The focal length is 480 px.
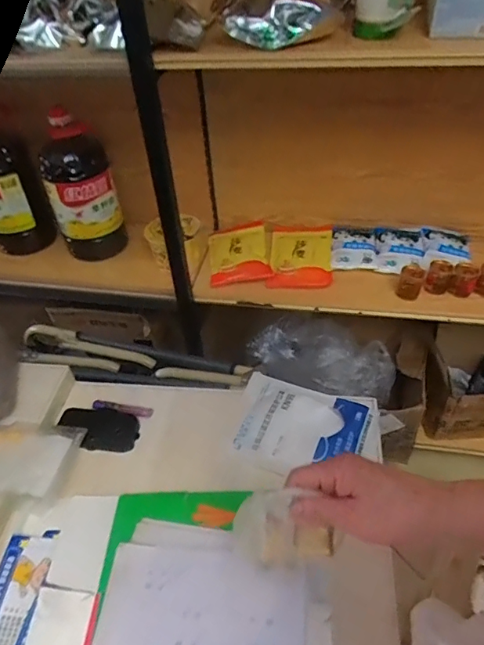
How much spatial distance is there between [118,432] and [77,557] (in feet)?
0.510

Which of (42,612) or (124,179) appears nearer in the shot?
(42,612)

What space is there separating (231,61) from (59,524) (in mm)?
698

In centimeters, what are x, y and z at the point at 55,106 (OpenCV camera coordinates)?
(-43.2, -50.1, 110.5)

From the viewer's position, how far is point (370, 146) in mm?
1039

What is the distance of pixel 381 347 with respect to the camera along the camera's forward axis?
4.114 ft

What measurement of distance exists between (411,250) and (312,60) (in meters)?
0.544

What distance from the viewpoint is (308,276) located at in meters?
1.098

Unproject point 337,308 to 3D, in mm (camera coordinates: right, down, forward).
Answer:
(210, -32, 1042)

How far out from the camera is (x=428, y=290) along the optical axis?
1.028 meters

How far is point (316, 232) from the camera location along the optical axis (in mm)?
1198

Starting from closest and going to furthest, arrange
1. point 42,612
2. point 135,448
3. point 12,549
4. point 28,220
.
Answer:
point 42,612 → point 12,549 → point 135,448 → point 28,220

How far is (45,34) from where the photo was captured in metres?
0.788

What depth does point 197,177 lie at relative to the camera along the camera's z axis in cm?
125.3

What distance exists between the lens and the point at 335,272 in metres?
1.105

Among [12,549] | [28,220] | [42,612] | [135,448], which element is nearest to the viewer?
[42,612]

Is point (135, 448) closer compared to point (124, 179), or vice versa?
point (135, 448)

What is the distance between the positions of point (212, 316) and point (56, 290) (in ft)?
1.310

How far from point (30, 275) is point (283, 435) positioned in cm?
98.8

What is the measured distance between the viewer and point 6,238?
122.9cm

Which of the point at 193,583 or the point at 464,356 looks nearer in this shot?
the point at 193,583

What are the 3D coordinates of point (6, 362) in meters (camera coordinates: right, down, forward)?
(-0.297, 0.050, 0.600)

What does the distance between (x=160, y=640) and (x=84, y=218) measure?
2.990 ft
